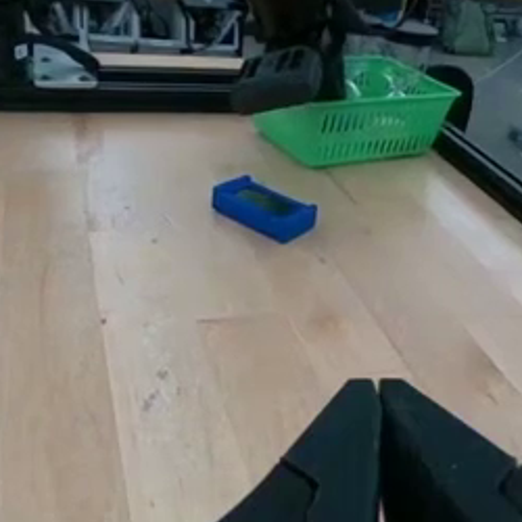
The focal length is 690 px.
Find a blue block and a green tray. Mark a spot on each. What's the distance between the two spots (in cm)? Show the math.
Blue block: pixel (259, 209), depth ≈ 43.0 cm
Green tray: pixel (381, 126), depth ≈ 52.7 cm
Difference in the image plane ≈ 11.5 cm
Depth difference = 52.7 - 43.0 = 9.7 cm
Straight-line distance = √(difference in the image plane² + depth difference²) = √(11.5² + 9.7²) = 15.0 cm
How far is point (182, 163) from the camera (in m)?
0.512
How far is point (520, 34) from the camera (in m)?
4.475
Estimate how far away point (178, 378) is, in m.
0.310
